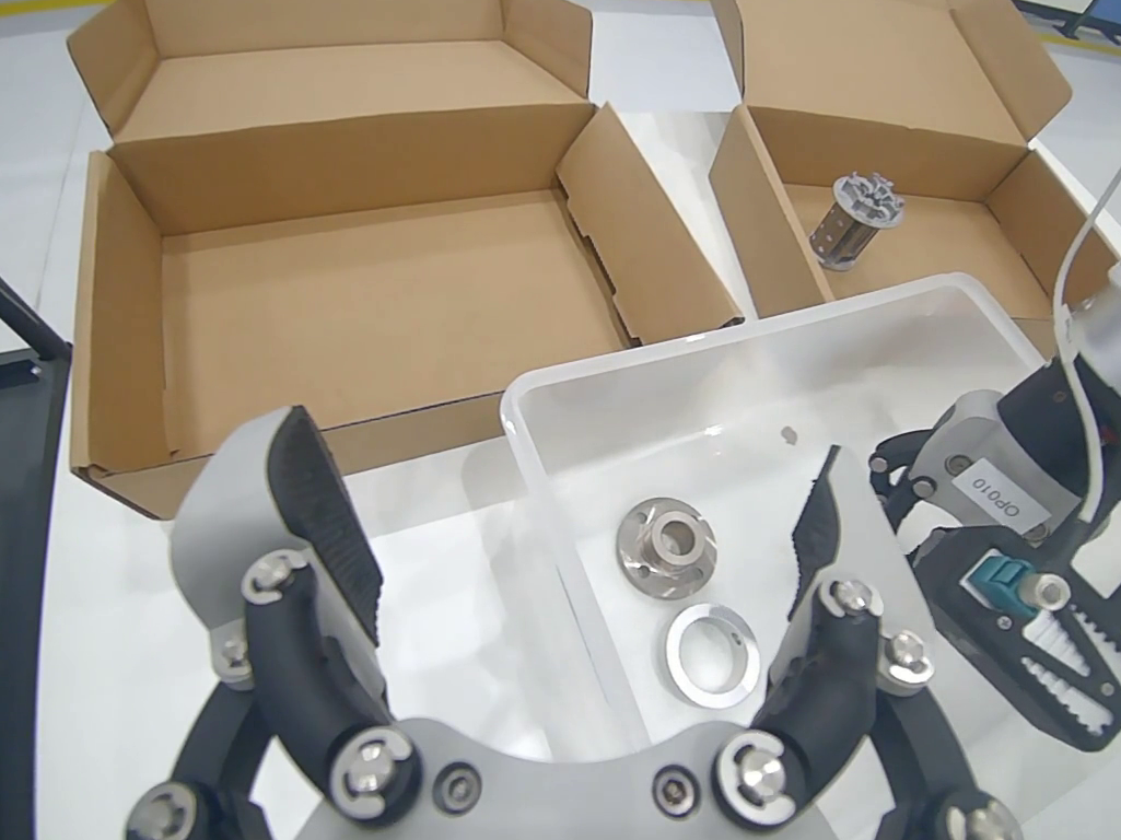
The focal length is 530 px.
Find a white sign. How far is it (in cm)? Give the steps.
Pixel: (981, 481)
Opposite edges: (966, 469), (1035, 526)
Size in the image = √((1035 − 966)² + (526 − 469)²) = 89 px
Real size ≈ 3.4 cm
Distance = focal length × real size / size in the image = 530 × 3.4 / 89 = 20.2 cm
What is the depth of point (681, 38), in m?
1.52
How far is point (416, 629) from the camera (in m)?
0.27
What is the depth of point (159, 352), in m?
0.30
